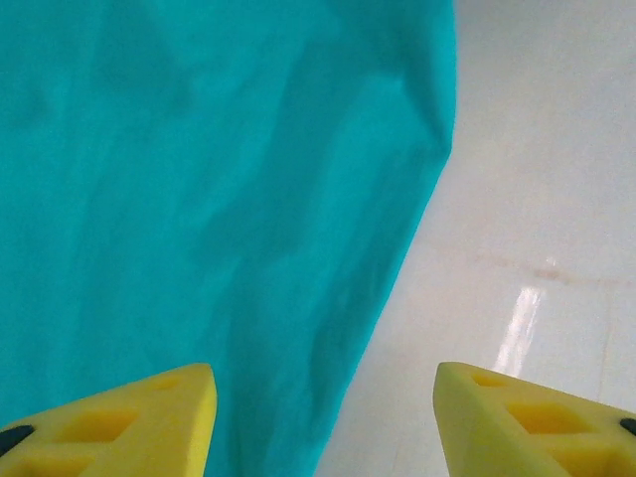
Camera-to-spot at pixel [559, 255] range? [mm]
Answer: 154 millimeters
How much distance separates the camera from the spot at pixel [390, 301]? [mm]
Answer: 148 millimeters
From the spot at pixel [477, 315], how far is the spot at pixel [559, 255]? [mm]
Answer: 43 millimeters
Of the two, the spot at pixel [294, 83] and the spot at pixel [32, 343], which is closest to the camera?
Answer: the spot at pixel [32, 343]
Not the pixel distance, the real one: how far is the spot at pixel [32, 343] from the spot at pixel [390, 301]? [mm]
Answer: 129 millimeters
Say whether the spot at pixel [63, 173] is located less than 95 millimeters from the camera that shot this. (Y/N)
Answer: N
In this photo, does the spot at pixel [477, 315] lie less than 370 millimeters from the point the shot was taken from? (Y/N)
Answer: Y
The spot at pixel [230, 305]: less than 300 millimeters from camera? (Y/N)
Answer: Y
